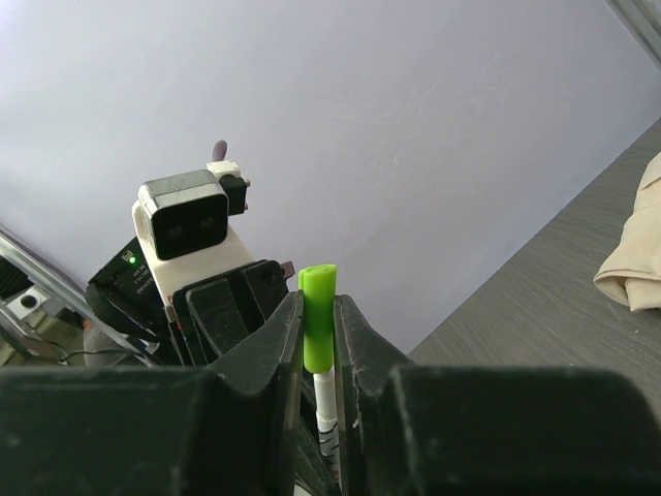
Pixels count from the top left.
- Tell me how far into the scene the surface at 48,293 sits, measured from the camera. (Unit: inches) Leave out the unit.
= 28.8
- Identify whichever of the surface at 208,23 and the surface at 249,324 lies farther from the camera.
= surface at 208,23
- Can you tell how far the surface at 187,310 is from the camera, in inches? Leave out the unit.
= 8.6
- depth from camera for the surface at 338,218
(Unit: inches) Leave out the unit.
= 29.5
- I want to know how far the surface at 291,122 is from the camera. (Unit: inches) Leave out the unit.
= 27.7
